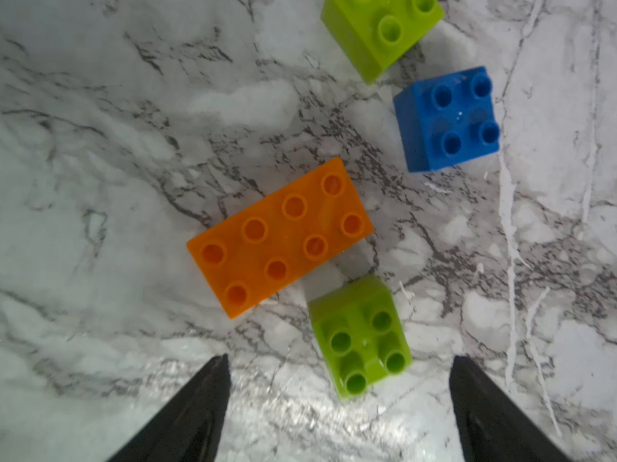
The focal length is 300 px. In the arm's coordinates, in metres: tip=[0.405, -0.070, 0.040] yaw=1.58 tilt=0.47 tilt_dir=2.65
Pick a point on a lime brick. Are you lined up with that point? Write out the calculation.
Lime brick: at (361, 336)
Where the gripper would land: (329, 354)
Offset right in the picture ≈ 0.012 m
Offset up in the picture ≈ 0.004 m
Picture right, in the arm's axes = (cos(yaw), sin(yaw)) = (cos(1.58), sin(1.58)) = (-0.009, 1.000)
Picture up, in the arm's axes = (-sin(yaw), cos(yaw)) = (-1.000, -0.009)
Move = offset right × picture right + offset up × picture up = 0.012 × (-0.009, 1.000) + 0.004 × (-1.000, -0.009) = (-0.004, 0.012) m
New position = tip + move = (0.405, -0.070) + (-0.004, 0.012) = (0.401, -0.058) m
Distance to move = √((-0.004)² + 0.012²) = 0.013 m
Lined up (within 0.02 m)? 0.013 < 0.02, so yes
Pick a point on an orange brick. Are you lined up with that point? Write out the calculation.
Orange brick: at (278, 236)
Where the gripper would land: (329, 354)
Offset right in the picture ≈ -0.017 m
Offset up in the picture ≈ 0.038 m
Picture right, in the arm's axes = (cos(yaw), sin(yaw)) = (cos(1.58), sin(1.58)) = (-0.009, 1.000)
Picture up, in the arm's axes = (-sin(yaw), cos(yaw)) = (-1.000, -0.009)
Move = offset right × picture right + offset up × picture up = -0.017 × (-0.009, 1.000) + 0.038 × (-1.000, -0.009) = (-0.038, -0.017) m
New position = tip + move = (0.405, -0.070) + (-0.038, -0.017) = (0.367, -0.087) m
Distance to move = √((-0.038)² + (-0.017)²) = 0.042 m
Lined up (within 0.02 m)? 0.042 ≥ 0.02, so no
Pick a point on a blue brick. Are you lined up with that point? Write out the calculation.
Blue brick: at (448, 118)
Where the gripper would land: (329, 354)
Offset right in the picture ≈ 0.046 m
Offset up in the picture ≈ 0.079 m
Picture right, in the arm's axes = (cos(yaw), sin(yaw)) = (cos(1.58), sin(1.58)) = (-0.009, 1.000)
Picture up, in the arm's axes = (-sin(yaw), cos(yaw)) = (-1.000, -0.009)
Move = offset right × picture right + offset up × picture up = 0.046 × (-0.009, 1.000) + 0.079 × (-1.000, -0.009) = (-0.079, 0.045) m
New position = tip + move = (0.405, -0.070) + (-0.079, 0.045) = (0.326, -0.025) m
Distance to move = √((-0.079)² + 0.045²) = 0.091 m
Lined up (within 0.02 m)? 0.091 ≥ 0.02, so no
